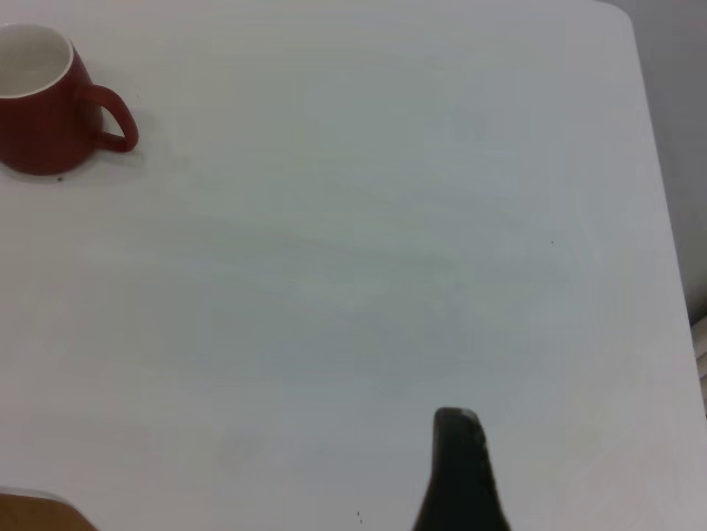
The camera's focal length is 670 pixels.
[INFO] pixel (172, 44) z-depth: 0.640 m
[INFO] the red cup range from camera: 0.478 m
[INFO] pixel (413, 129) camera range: 0.615 m
